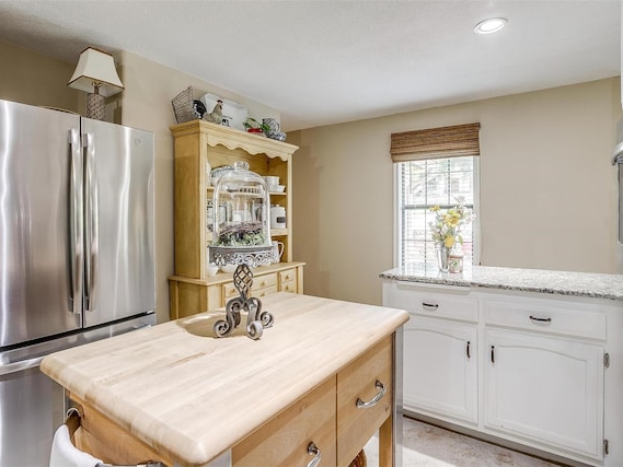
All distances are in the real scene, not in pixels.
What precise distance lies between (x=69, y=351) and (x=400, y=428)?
1.17m

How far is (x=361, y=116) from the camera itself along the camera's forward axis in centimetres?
405

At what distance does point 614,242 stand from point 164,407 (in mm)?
3558

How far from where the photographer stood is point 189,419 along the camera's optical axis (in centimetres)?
69

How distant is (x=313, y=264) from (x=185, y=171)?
2322mm

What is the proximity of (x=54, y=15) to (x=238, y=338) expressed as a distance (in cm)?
218

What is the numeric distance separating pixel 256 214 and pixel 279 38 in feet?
4.57

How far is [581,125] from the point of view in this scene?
3029 mm

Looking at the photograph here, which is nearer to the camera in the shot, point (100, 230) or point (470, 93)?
point (100, 230)

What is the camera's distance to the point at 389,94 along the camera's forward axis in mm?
3337

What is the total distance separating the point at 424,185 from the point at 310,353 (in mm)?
3244

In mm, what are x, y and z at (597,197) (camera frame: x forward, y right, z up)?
(2980, 2403, 303)

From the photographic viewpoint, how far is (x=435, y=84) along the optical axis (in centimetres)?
309

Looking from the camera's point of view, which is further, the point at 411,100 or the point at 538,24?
the point at 411,100

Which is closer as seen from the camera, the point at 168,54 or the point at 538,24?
the point at 538,24

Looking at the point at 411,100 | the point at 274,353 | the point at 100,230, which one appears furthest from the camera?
the point at 411,100

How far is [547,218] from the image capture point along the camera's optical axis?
3.19m

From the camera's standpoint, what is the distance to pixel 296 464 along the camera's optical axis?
0.89m

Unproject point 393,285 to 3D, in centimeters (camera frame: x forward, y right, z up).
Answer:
(249, 57, -36)

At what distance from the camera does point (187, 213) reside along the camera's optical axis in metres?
2.74

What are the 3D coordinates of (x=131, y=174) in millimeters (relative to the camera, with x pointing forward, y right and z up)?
(2100, -1025, 338)

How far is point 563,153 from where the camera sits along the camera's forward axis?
311 cm

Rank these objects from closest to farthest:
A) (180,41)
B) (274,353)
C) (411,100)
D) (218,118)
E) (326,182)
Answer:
(274,353)
(180,41)
(218,118)
(411,100)
(326,182)
